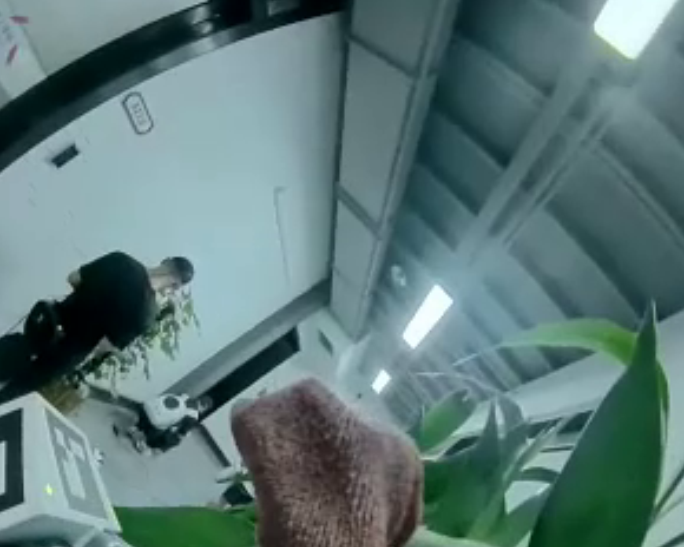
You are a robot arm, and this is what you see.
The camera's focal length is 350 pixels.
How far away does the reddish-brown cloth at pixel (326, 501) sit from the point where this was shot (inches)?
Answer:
2.9 inches.
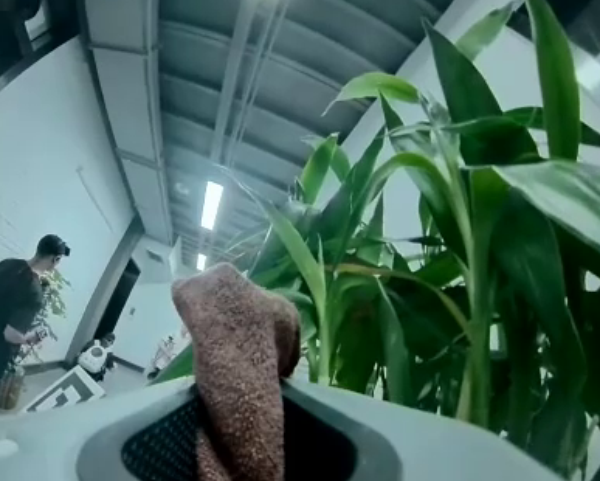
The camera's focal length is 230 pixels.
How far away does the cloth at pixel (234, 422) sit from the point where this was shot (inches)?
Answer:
2.7 inches.
